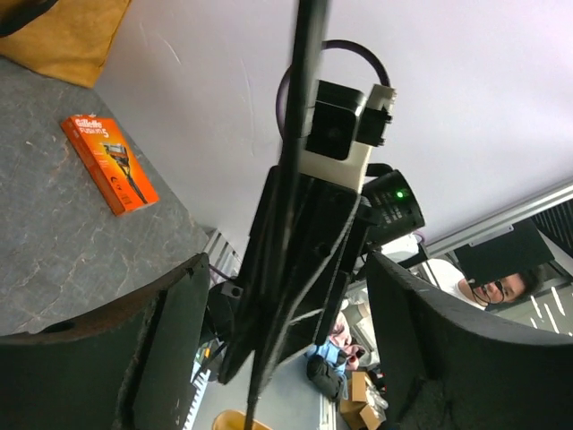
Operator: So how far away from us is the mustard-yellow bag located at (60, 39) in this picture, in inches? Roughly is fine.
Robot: I'd say 22 inches.
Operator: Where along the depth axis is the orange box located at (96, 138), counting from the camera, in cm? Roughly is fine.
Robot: 59 centimetres or so.
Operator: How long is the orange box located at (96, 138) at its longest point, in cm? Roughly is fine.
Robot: My estimate is 18 centimetres.
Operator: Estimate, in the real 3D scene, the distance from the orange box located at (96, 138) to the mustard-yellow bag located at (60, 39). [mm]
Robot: I'd say 158 millimetres.
